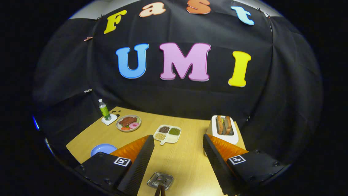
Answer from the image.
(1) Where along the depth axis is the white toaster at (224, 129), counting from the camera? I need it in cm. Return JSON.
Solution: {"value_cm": 39.9}
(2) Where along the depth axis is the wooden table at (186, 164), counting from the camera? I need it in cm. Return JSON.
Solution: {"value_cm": 38.1}
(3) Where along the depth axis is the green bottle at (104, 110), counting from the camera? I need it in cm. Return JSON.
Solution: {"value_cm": 67.4}
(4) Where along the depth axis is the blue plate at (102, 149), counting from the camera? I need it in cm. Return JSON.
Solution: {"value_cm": 40.8}
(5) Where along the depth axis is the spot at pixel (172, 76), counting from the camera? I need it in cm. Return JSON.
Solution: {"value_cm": 70.5}
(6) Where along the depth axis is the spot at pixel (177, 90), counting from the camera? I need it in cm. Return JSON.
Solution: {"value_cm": 75.0}
